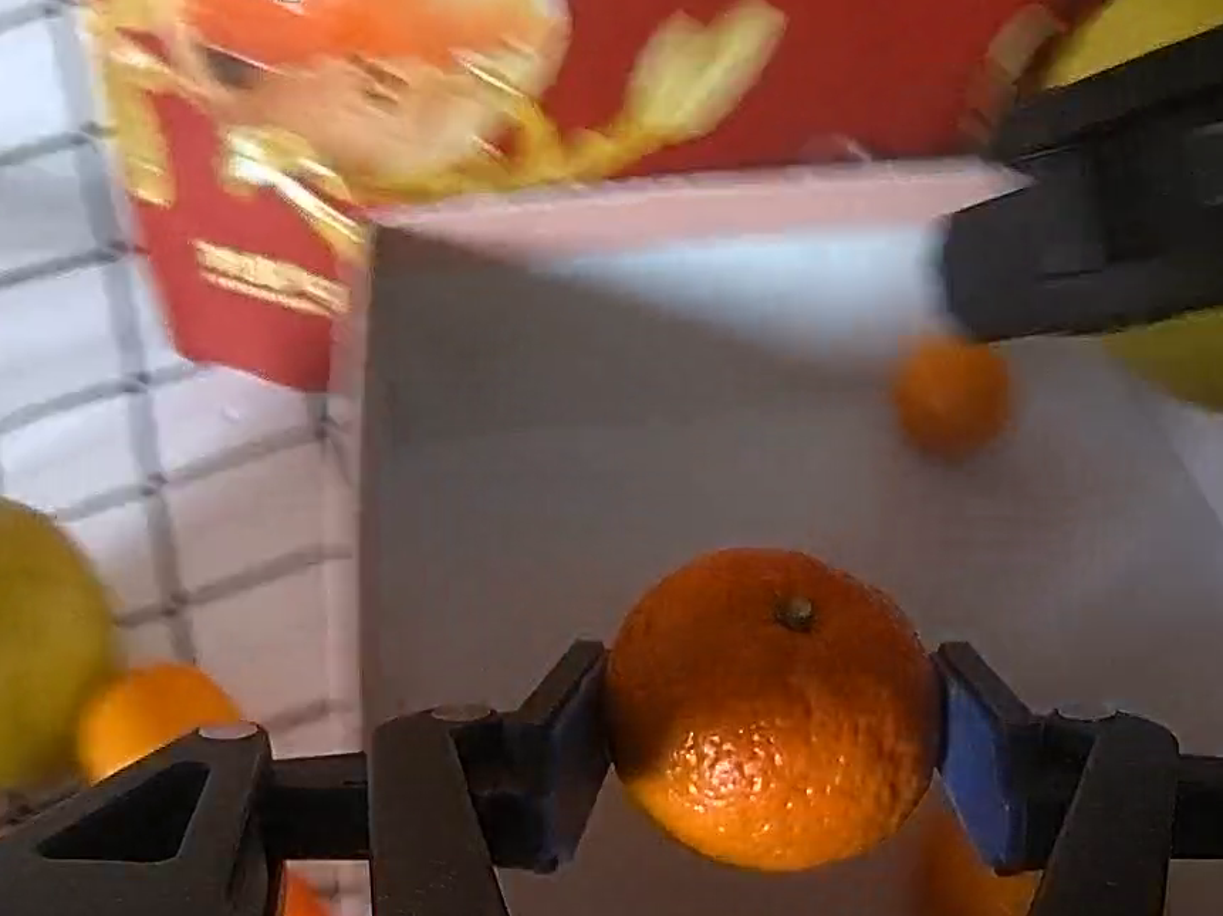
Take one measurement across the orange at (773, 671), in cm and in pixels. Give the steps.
Actual span ≈ 4.1 cm
Opposite edges: (773, 550), (773, 869)
Span in pixels = 869 - 550 = 319 px
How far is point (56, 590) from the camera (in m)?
0.163
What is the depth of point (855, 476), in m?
0.254
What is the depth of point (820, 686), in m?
0.124
